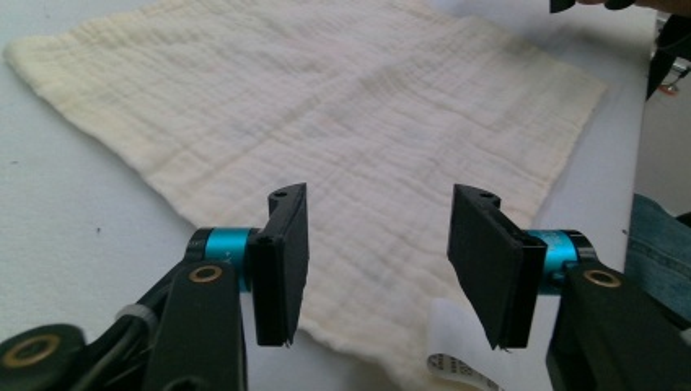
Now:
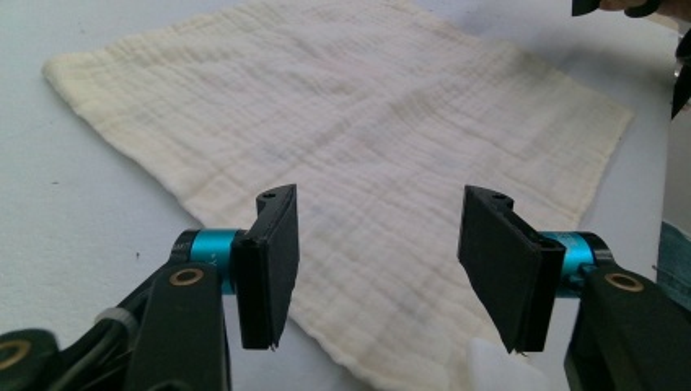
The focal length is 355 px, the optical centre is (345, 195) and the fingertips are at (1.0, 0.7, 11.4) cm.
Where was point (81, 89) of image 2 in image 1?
[43, 71]
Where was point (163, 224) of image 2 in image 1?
[125, 199]
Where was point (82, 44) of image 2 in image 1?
[46, 29]
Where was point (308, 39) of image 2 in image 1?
[280, 20]
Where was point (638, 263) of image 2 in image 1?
[608, 229]
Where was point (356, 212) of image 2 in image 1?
[322, 184]
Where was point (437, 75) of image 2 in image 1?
[410, 52]
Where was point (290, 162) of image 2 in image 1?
[258, 137]
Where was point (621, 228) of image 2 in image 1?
[593, 194]
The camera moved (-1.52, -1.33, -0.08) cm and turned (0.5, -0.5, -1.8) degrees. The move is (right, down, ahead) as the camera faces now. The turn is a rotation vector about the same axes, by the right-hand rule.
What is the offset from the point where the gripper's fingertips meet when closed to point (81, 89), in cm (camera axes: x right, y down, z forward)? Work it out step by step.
In image 1: (43, 71)
Lens distortion: small
Corrected for the turn = (43, 71) rotated by (-0.5, 0.5, 1.8) degrees = (53, 66)
Disparity in x = 53 - 81 = -28 px
Pixels from centre = 53 - 345 = -292 px
Depth = (focal length * move right - pixels from centre * move ahead) / disparity = (355 * (-1.52) - (-292) * (-0.08)) / (-28) = (-539.6 - 23.36) / (-28) = -562.96 / (-28) = 20.1 cm
Right of the camera ≈ -15.1 cm
Down from the camera ≈ -6.1 cm
Offset = (right, down, depth) - fingertips = (-15.1, -6.1, 20.1) - (1.0, 0.7, 11.4) = (-16.1, -6.8, 8.7) cm
Is that point where the fingertips would close? no
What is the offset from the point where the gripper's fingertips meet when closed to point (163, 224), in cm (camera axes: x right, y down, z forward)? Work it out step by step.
In image 1: (125, 199)
Lens distortion: small
Corrected for the turn = (125, 199) rotated by (-0.5, 0.5, 1.8) degrees = (129, 195)
Disparity in x = 129 - 163 = -34 px
Pixels from centre = 129 - 345 = -216 px
Depth = (focal length * move right - pixels from centre * move ahead) / disparity = (355 * (-1.52) - (-216) * (-0.08)) / (-34) = (-539.6 - 17.28) / (-34) = -556.88 / (-34) = 16.4 cm
Right of the camera = (x - centre x) * depth / focal length = (163 - 345) * 16.4 / 355 = -8.4 cm
Down from the camera = (y - centre y) * depth / focal length = (224 - 195) * 16.4 / 355 = 1.3 cm
Offset = (right, down, depth) - fingertips = (-8.4, 1.3, 16.4) - (1.0, 0.7, 11.4) = (-9.4, 0.6, 5.0) cm
Is that point where the fingertips would close? no
